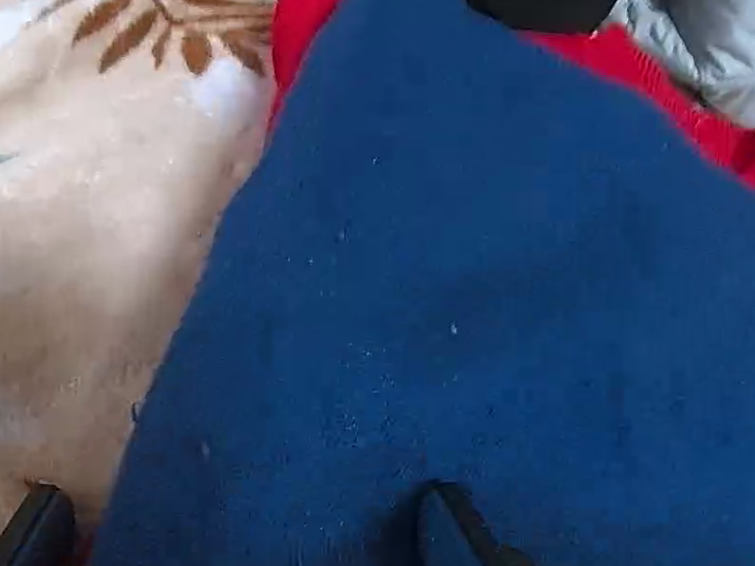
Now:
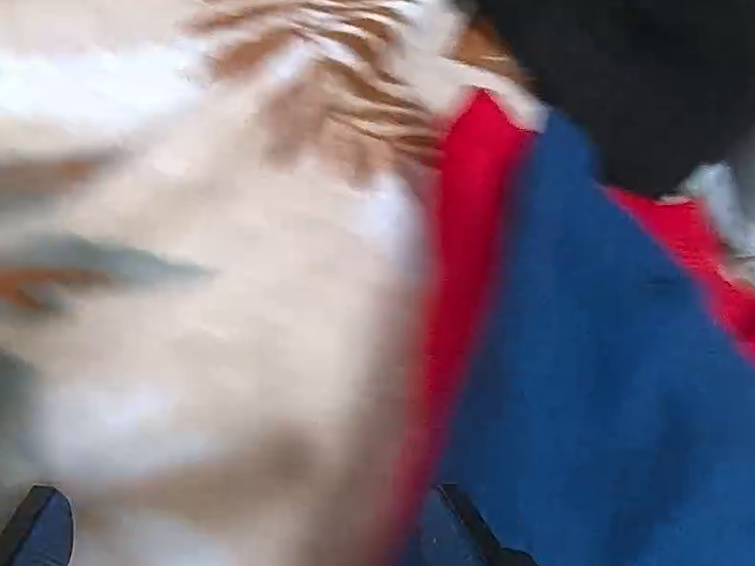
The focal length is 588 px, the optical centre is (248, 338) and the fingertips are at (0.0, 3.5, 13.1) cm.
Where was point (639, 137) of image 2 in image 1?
out of view
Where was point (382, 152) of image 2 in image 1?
[220, 43]
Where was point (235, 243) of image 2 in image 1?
[50, 130]
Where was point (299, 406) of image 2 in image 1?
[102, 246]
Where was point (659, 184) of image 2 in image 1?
[561, 22]
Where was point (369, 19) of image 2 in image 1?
out of view
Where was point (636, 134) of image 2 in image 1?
out of view
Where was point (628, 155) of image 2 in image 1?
out of view
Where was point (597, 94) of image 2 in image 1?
out of view
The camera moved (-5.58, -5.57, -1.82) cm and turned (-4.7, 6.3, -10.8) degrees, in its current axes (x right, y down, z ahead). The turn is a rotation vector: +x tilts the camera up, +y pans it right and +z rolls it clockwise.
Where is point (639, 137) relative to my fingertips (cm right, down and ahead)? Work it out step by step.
Same point in image 1: out of view, so can't triangulate
Depth ≈ 24.1 cm
Right of the camera ≈ 20.2 cm
Down from the camera ≈ -10.4 cm
From the fingertips = (right, down, depth) − fingertips = (20.2, -10.4, 24.1) − (0.0, 3.5, 13.1) = (20.2, -13.9, 11.0) cm
Would the fingertips close on that exact spot? no
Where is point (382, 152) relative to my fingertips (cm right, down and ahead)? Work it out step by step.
Same point in image 1: (220, 43)
Lens distortion: too large to triangulate
Depth ≈ 19.5 cm
Right of the camera ≈ 4.7 cm
Down from the camera ≈ -6.5 cm
From the fingertips = (right, down, depth) − fingertips = (4.7, -6.5, 19.5) − (0.0, 3.5, 13.1) = (4.7, -10.0, 6.4) cm
Would the fingertips close on that exact spot? no
